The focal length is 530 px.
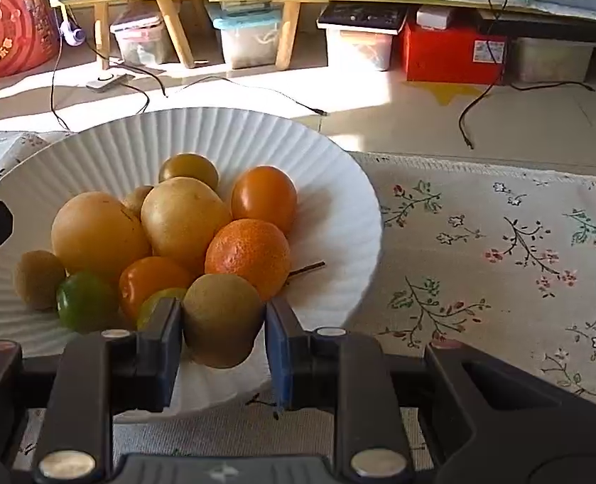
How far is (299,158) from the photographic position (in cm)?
27.9

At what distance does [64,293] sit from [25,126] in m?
0.96

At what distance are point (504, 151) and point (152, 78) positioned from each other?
77.6 cm

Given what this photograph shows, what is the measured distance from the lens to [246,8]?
1088mm

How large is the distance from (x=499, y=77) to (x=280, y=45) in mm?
493

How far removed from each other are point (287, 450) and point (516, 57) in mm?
1101

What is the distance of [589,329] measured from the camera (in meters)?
0.23

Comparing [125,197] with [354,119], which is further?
[354,119]

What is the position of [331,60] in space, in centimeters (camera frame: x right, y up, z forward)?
(8.0, 39.7, 112.4)

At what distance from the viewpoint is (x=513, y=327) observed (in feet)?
0.77

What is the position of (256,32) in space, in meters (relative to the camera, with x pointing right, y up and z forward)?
(-0.083, 0.457, 1.093)

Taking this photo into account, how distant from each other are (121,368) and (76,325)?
0.404ft

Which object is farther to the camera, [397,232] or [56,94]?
[56,94]

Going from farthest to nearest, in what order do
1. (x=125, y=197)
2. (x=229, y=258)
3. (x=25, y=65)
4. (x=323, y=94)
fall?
(x=25, y=65) > (x=323, y=94) > (x=125, y=197) > (x=229, y=258)

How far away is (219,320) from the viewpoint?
136 mm

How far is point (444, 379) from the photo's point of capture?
0.09 m

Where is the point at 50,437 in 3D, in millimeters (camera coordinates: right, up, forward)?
(-31, -27, 61)

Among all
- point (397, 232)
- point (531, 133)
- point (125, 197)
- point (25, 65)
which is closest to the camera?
point (125, 197)

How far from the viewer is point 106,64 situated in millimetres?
1158

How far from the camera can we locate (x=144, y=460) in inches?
2.23

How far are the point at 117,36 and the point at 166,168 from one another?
3.384ft

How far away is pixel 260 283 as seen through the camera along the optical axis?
0.21m
